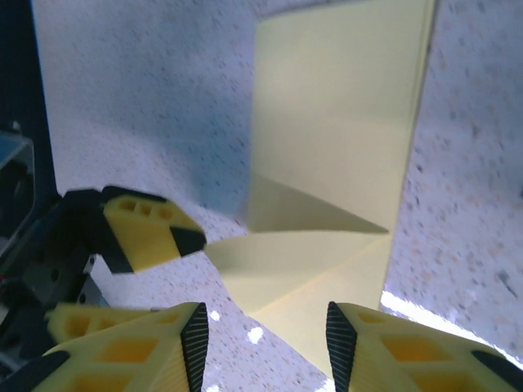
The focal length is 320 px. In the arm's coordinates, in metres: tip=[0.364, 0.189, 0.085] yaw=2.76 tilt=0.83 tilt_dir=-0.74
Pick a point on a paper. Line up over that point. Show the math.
Paper: at (336, 122)
Spot straight below the gripper: (386, 250)
Gap right in the image: about -0.028 m
Gap up in the image: about 0.058 m
Image right, in the arm's axes = (cos(yaw), sin(yaw)) = (cos(2.76), sin(2.76)) = (-0.928, 0.372)
Image up, in the arm's axes = (-sin(yaw), cos(yaw)) = (-0.372, -0.928)
Move = gap right * image right + gap up * image up = -0.028 * (-0.928, 0.372) + 0.058 * (-0.372, -0.928) = (0.004, -0.064) m
Target = tip + move = (0.364, 0.189) + (0.004, -0.064) = (0.368, 0.125) m
Length of the move = sqrt(0.004^2 + (-0.064)^2) = 0.064 m
Lined up to begin with (within 0.02 m)? 0.064 >= 0.02, so no
